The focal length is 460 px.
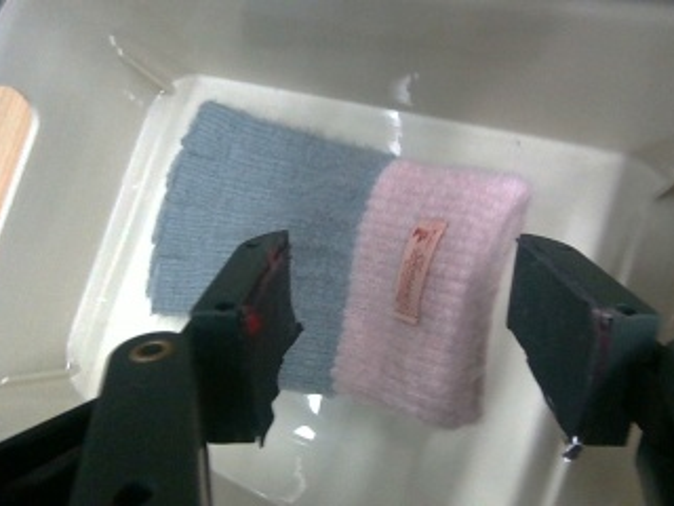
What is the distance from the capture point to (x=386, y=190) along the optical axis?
15.8 cm

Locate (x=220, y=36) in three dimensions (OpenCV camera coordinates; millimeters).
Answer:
(-49, -90, 193)

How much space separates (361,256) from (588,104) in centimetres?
9.0

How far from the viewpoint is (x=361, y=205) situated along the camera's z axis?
16.3 cm

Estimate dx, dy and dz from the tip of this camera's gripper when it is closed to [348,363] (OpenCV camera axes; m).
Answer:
(-0.011, 0.030, 0.044)

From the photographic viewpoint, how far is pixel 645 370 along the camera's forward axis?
0.225 ft

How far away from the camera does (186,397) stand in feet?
0.198

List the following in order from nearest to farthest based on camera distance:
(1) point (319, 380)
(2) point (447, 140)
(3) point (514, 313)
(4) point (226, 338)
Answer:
(4) point (226, 338) < (3) point (514, 313) < (1) point (319, 380) < (2) point (447, 140)

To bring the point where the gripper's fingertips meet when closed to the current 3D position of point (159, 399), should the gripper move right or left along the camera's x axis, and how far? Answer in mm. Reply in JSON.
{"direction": "left", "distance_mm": 38}

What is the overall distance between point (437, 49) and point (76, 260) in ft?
0.646

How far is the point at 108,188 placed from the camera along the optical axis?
240 mm

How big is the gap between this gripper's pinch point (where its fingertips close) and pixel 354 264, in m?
0.049

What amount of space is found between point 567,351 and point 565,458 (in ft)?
0.312

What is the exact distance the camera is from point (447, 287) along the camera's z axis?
139mm

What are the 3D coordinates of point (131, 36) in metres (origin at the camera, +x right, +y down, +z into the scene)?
(-0.092, -0.098, 0.210)

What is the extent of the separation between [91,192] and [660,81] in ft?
0.785

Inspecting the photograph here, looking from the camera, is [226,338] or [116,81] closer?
[226,338]

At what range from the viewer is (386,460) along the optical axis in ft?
0.576

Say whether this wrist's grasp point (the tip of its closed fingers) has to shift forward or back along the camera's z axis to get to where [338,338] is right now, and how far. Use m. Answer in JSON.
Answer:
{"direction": "forward", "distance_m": 0.047}

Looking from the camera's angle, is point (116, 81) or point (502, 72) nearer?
point (502, 72)

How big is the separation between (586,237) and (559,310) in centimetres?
9.5

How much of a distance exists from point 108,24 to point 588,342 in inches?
8.78

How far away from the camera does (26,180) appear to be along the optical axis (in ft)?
0.671

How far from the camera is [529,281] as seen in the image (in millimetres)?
94

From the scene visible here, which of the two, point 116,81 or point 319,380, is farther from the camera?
point 116,81

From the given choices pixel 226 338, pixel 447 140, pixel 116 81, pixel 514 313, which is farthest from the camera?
pixel 116 81

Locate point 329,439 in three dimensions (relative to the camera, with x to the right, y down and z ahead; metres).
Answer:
(-0.003, 0.076, 0.185)
